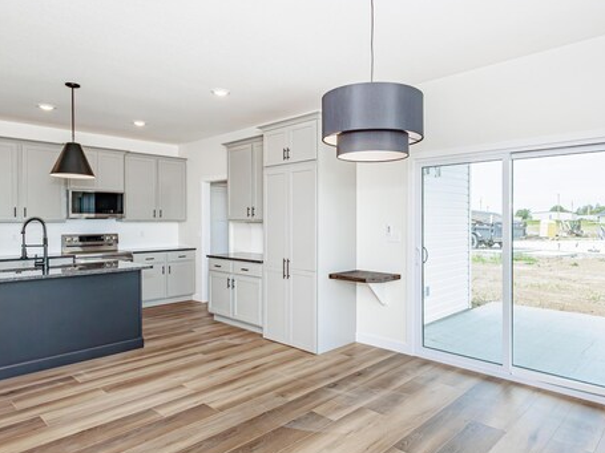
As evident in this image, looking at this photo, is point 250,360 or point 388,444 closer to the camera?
point 388,444

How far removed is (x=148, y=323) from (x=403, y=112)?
4.96 metres

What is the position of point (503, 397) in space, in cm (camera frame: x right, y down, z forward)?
(158, 135, 318)

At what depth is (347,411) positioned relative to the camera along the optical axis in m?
3.08

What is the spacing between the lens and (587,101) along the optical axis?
9.91 feet

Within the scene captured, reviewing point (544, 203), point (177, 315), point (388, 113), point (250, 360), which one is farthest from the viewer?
point (177, 315)

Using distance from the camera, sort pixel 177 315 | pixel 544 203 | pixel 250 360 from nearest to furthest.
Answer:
1. pixel 544 203
2. pixel 250 360
3. pixel 177 315

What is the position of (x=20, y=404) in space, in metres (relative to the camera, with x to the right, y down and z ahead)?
(-2.13, 1.36, 3.39)

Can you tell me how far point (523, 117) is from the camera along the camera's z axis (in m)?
3.37

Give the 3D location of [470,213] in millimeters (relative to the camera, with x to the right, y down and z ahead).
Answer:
(1596, -126, 3858)

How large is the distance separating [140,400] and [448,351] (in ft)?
9.09

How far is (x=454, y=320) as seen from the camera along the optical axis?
4053 mm

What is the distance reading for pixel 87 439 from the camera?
2821mm

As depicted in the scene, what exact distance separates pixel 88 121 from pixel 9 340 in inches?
125

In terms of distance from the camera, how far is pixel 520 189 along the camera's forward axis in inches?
138

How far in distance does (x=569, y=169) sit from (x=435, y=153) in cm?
117

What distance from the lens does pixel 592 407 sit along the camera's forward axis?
296 cm

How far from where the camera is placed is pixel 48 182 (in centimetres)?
605

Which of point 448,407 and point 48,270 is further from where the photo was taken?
point 48,270

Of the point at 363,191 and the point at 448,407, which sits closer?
the point at 448,407

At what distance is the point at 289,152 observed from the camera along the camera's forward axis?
4743 mm

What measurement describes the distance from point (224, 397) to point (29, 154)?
456 cm

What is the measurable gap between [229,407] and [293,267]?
1.81 meters
